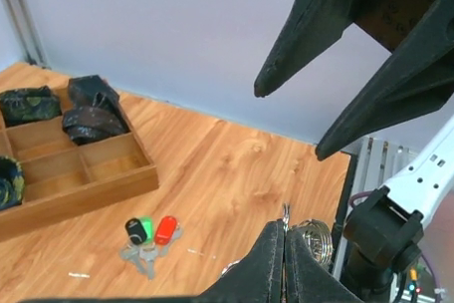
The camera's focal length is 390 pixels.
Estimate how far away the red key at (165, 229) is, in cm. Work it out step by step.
True size ≈ 4.6 cm
Opposite edges: (158, 244), (172, 216)
Apparent size = √((172 − 158)² + (244 − 216)²) = 31 px
Depth = focal length × true size ÷ apparent size = 390 × 4.6 ÷ 31 = 57.9 cm
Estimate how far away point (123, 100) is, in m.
0.749
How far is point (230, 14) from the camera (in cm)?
66.7
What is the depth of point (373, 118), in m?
0.184
